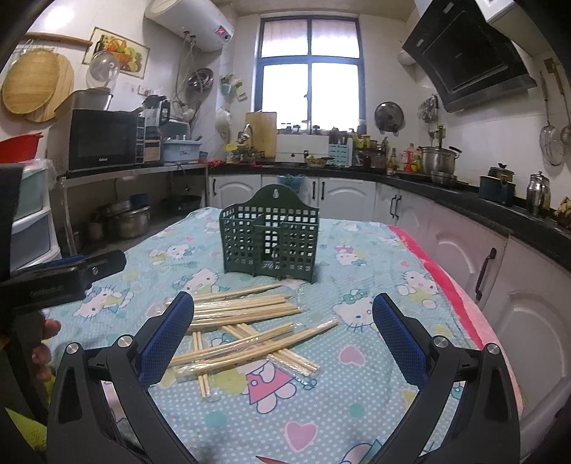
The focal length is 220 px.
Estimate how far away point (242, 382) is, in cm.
18.1
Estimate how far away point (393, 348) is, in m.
0.081
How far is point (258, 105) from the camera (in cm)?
197.6
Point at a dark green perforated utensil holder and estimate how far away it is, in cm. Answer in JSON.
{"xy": [268, 234], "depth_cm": 38.7}
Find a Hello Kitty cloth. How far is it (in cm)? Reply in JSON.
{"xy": [338, 418], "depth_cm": 14.0}
